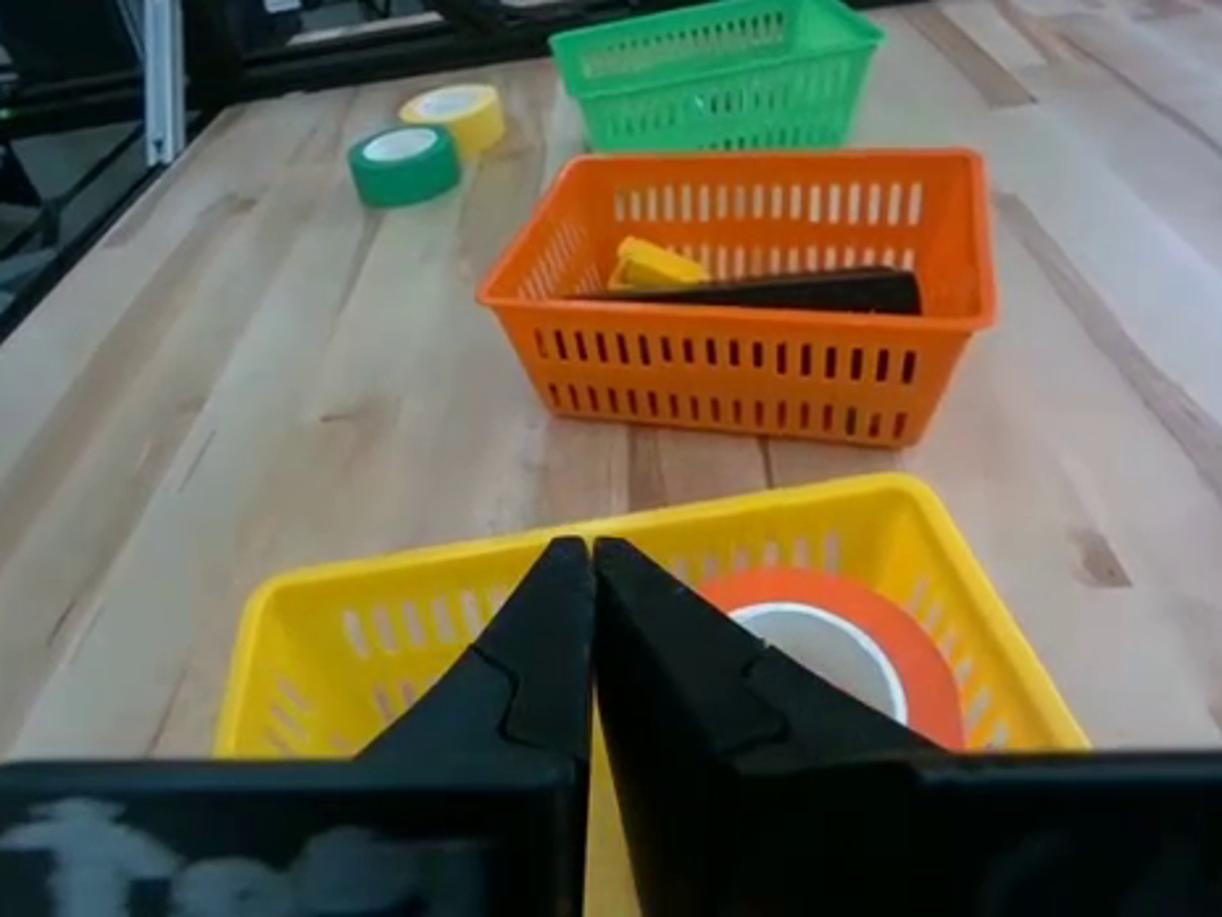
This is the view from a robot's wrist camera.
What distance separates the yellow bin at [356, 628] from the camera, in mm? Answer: 198
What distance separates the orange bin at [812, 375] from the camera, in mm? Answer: 254
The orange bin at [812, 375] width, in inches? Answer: 5.8
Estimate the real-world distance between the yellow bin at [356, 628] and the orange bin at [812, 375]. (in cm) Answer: 15.0
